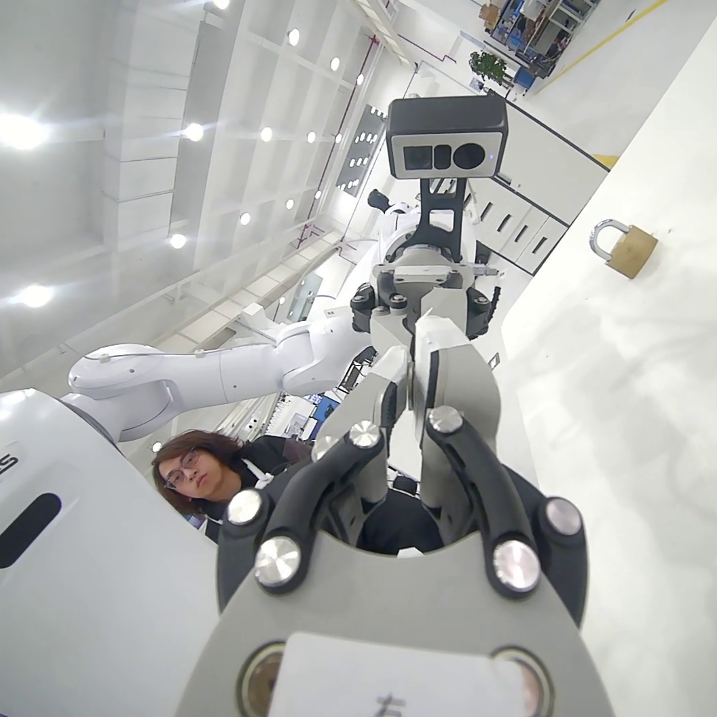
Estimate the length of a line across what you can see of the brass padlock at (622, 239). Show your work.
Actual size: about 4.3 cm
Endpoints: (608, 265), (631, 225)
Apparent size = sqrt((631 - 608)^2 + (265 - 225)^2) = 46 px
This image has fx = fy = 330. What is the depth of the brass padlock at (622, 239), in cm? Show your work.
Depth = focal length * actual size / apparent size = 330 * 4.3 / 46 = 30.8 cm
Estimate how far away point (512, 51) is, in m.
4.712
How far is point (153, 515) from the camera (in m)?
0.343
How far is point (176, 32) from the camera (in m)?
2.671
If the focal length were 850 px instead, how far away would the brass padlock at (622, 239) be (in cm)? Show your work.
Depth = focal length * actual size / apparent size = 850 * 4.3 / 46 = 79.5 cm
